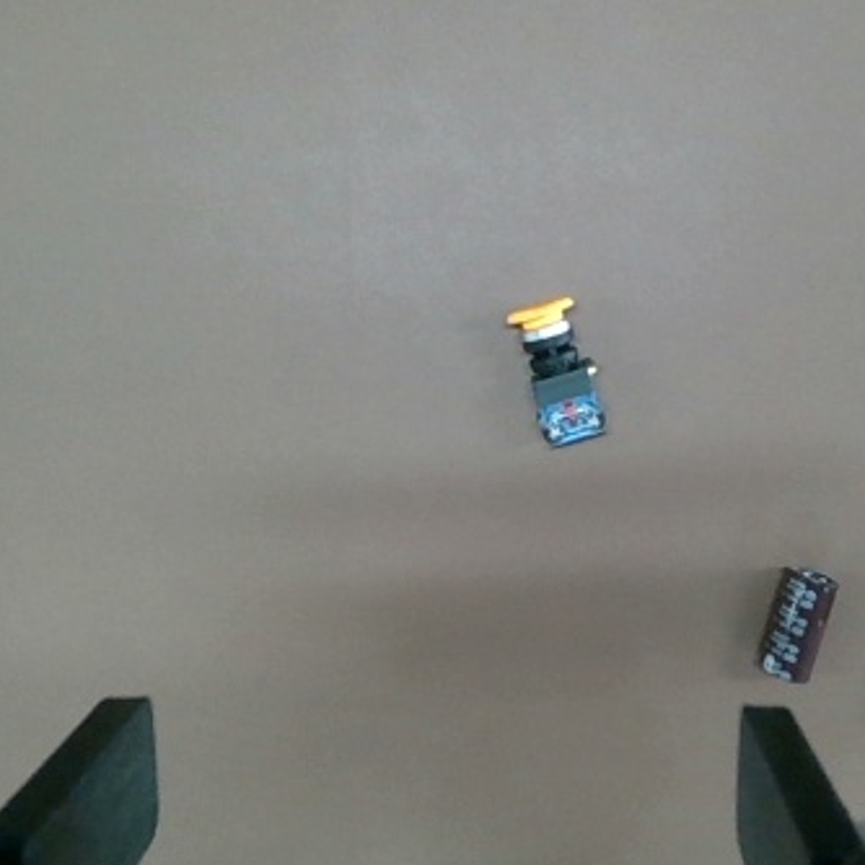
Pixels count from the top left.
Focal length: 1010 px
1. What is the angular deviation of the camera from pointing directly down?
around 9°
